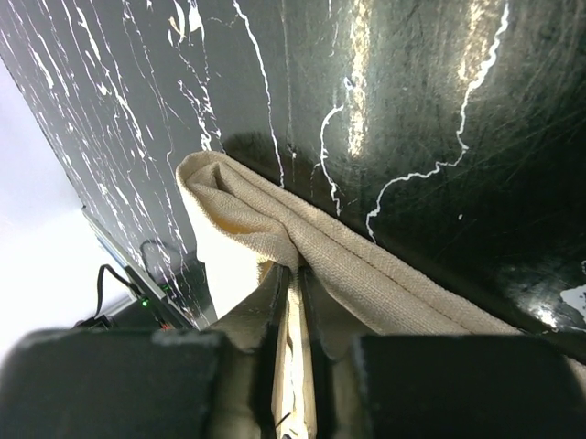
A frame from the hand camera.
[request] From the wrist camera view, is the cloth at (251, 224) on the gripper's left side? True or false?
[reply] true
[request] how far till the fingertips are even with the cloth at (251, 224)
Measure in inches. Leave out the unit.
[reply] 0.5
